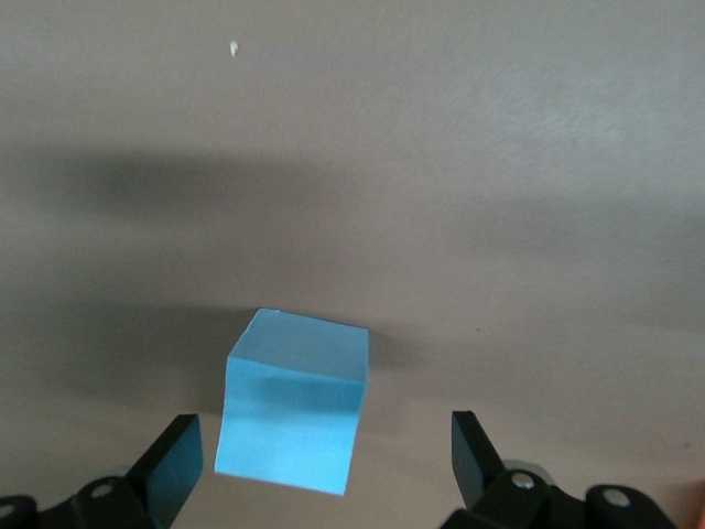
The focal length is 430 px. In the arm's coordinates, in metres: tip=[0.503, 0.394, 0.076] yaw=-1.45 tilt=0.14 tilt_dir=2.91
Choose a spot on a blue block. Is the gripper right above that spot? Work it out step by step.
Blue block: pixel (297, 368)
Going straight down, the gripper lands at: (330, 399)
Gap right in the image ≈ -0.015 m
Gap up in the image ≈ 0.012 m
Image right, in the arm's axes = (cos(yaw), sin(yaw)) = (cos(-1.45), sin(-1.45)) = (0.121, -0.993)
Image up, in the arm's axes = (-sin(yaw), cos(yaw)) = (0.993, 0.121)
Move = gap right · image right + gap up · image up = -0.015 · (0.121, -0.993) + 0.012 · (0.993, 0.121) = (0.010, 0.016) m
New position = tip + move = (0.503, 0.394) + (0.010, 0.016) = (0.513, 0.410) m
Length of the move = √(0.010² + 0.016²) = 0.019 m
Lined up (within 0.02 m)? 0.019 < 0.02, so yes
